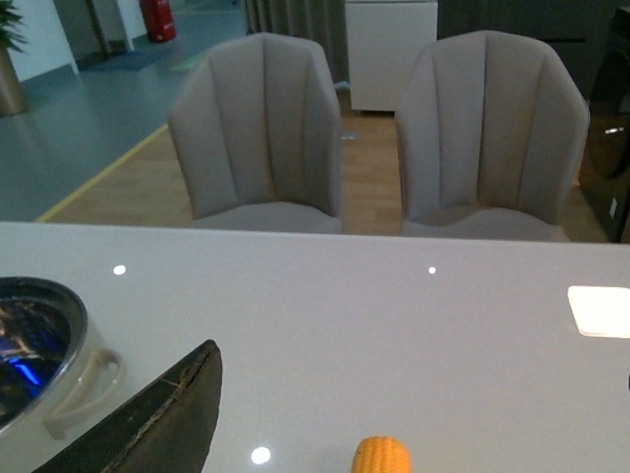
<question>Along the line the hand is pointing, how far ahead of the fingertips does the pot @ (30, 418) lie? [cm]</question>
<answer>17 centimeters</answer>
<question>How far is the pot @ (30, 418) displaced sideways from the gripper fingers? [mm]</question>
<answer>left 263 millimeters</answer>
